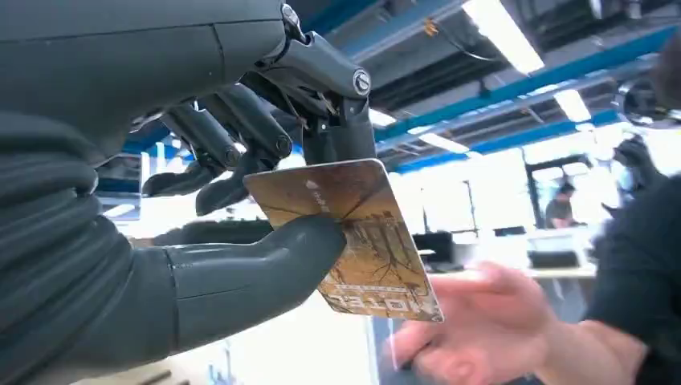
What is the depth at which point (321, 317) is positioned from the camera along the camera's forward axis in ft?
1.723
